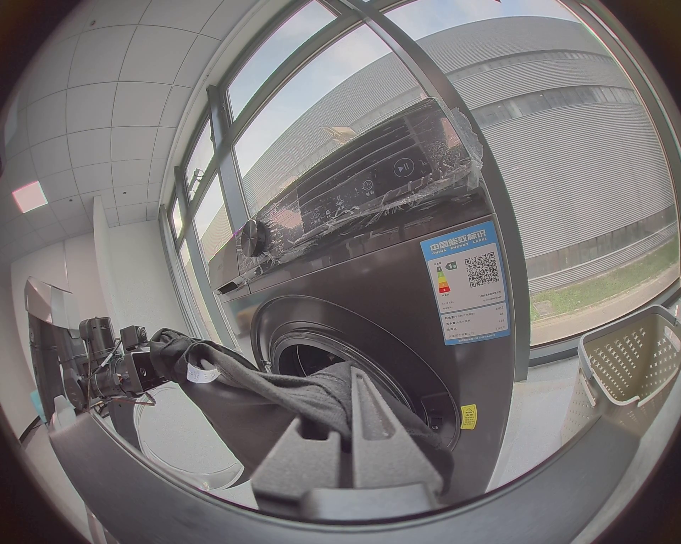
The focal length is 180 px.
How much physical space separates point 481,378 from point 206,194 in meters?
2.508

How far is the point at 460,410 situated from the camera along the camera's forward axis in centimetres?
16.9

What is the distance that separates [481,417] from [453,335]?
0.135 metres

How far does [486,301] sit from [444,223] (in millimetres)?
80

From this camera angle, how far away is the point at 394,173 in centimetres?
14.7

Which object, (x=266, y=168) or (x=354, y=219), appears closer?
(x=354, y=219)

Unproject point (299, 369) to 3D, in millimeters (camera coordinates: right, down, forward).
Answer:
(-106, 251, 430)

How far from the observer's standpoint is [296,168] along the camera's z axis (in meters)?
0.994

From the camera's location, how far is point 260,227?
0.854ft

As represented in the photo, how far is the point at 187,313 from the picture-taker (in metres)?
2.668

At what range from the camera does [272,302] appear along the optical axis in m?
0.303

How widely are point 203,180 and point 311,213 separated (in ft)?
7.549

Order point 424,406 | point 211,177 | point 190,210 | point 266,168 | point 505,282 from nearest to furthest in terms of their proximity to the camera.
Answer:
point 505,282 → point 424,406 → point 266,168 → point 211,177 → point 190,210

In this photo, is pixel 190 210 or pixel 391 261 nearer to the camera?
pixel 391 261

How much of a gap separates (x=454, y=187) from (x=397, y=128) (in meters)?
0.078

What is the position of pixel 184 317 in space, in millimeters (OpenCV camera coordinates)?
(-2870, 841, 2704)

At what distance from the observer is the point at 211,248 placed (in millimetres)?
1899

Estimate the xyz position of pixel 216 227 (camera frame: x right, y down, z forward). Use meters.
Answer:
(-1.323, -0.466, 1.715)

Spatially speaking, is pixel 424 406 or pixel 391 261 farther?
pixel 424 406

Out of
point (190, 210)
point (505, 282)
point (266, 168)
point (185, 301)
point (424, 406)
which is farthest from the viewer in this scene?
point (185, 301)

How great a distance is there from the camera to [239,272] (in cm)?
32.1

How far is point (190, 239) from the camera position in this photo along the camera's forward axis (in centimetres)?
212.3

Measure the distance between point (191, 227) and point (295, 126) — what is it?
214.8 cm
